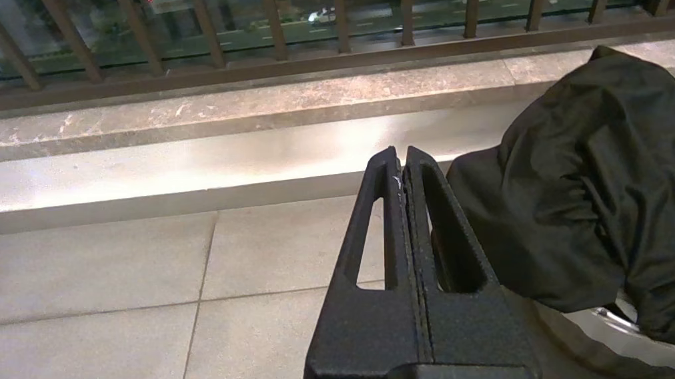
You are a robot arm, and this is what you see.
camera to the spot at <280, 290> distance pls
Roughly is fine. Answer: approximately 905 mm
Need depth of the spot at <275, 229> from the camera. Roughly is fine. Answer: approximately 1004 mm
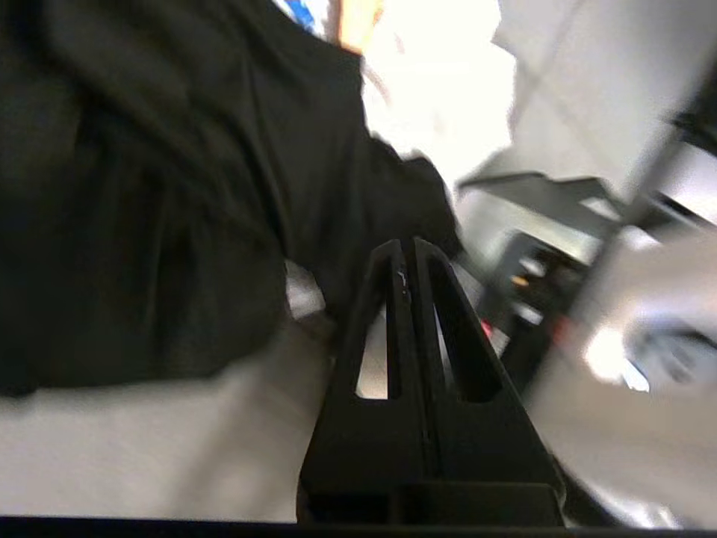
camera to the spot at <234, 227> distance pls
Roughly is fine. Answer: approximately 360 mm
Need depth of the spot at <219, 227> from the camera. Roughly is fine. Answer: approximately 353 mm
